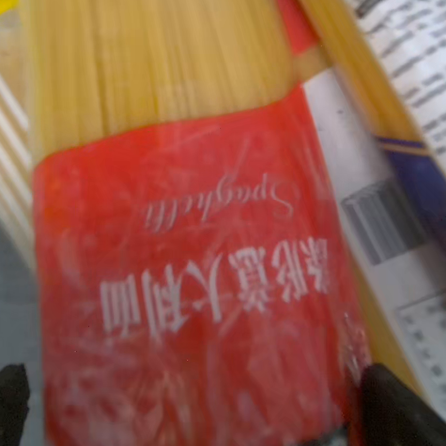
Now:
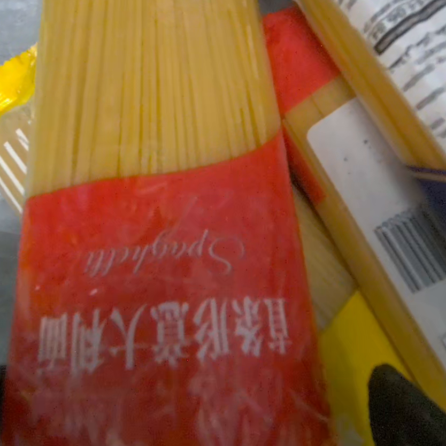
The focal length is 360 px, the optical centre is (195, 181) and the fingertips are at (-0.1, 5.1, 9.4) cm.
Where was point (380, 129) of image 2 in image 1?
[354, 98]
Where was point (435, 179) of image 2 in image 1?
[403, 151]
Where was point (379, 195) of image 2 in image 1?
[349, 168]
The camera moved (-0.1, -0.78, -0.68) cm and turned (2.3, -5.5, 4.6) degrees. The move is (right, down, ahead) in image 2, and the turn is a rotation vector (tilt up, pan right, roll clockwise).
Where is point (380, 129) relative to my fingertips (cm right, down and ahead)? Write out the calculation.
In image 1: (354, 98)
Lens distortion: small
With the camera's turn undone = (354, 98) rotated by (-2.3, 5.5, -4.6) degrees = (388, 95)
Parallax in y = 95 - 129 = -34 px
Pixels from centre = 95 - 181 = -86 px
Depth = (focal length * move down - pixels from centre * move ahead) / parallax = (360 * (-0.78) - (-86) * (-0.68)) / (-34) = (-280.8 - 58.48) / (-34) = -339.28 / (-34) = 10.0 cm
Right of the camera = (x - centre x) * depth / focal length = (380 - 195) * 10.0 / 360 = 5.1 cm
Down from the camera = (y - centre y) * depth / focal length = (129 - 181) * 10.0 / 360 = -1.4 cm
Offset = (right, down, depth) - fingertips = (5.1, -1.4, 10.0) - (-0.1, 5.1, 9.4) = (5.2, -6.5, 0.6) cm
Would closing now pinch that exact spot? no
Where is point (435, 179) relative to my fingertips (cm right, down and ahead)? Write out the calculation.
In image 1: (403, 151)
Lens distortion: small
With the camera's turn undone = (403, 151) rotated by (-2.3, 5.5, -4.6) degrees = (448, 145)
Parallax in y = 145 - 179 = -34 px
Pixels from centre = 145 - 181 = -36 px
Depth = (focal length * move down - pixels from centre * move ahead) / parallax = (360 * (-0.78) - (-36) * (-0.68)) / (-34) = (-280.8 - 24.48) / (-34) = -305.28 / (-34) = 9.0 cm
Right of the camera = (x - centre x) * depth / focal length = (435 - 195) * 9.0 / 360 = 6.0 cm
Down from the camera = (y - centre y) * depth / focal length = (179 - 181) * 9.0 / 360 = -0.1 cm
Offset = (right, down, depth) - fingertips = (6.0, -0.1, 9.0) - (-0.1, 5.1, 9.4) = (6.1, -5.2, -0.4) cm
Would closing now pinch that exact spot? no
